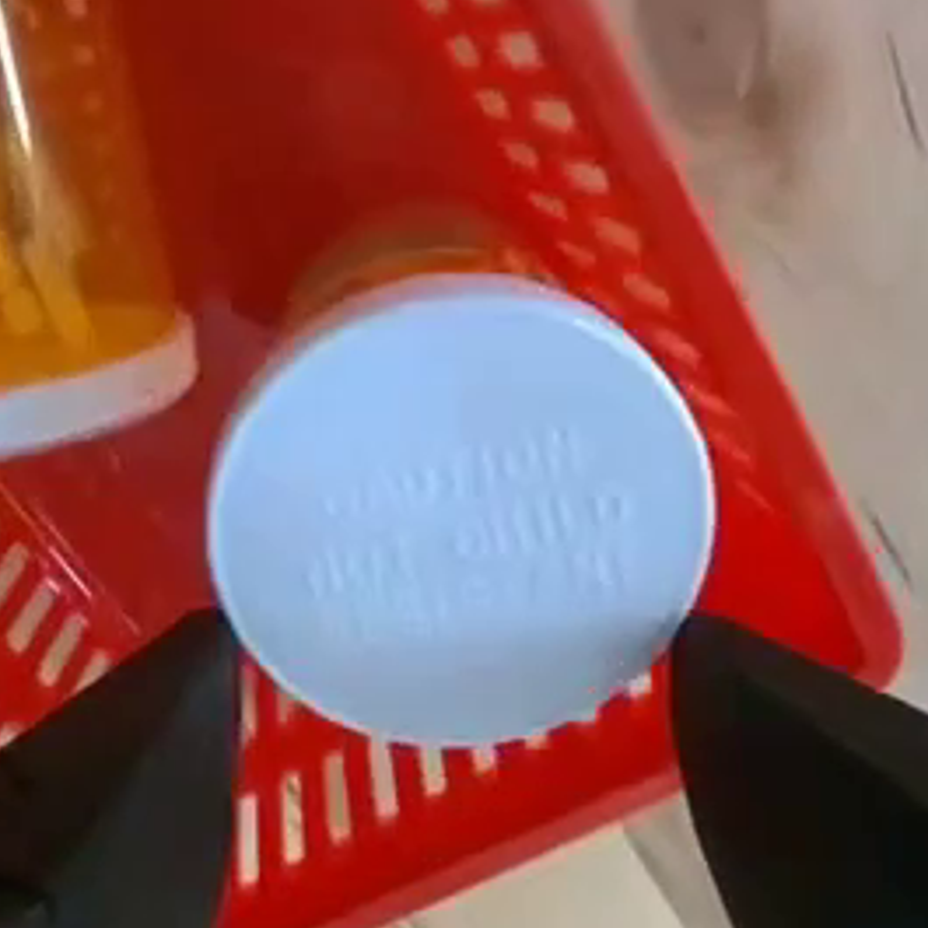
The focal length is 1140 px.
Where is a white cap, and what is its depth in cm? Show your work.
Location: (464, 492)
Opposite edges: (287, 685), (632, 341)
Size in the image = √((632 - 287)² + (685 - 341)²) = 487 px
Physical size ≈ 4.3 cm
Distance = focal length × physical size / size in the image = 1140 × 4.3 / 487 = 10.1 cm
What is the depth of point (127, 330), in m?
0.125
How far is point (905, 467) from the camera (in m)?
0.173
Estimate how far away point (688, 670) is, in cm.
9.9
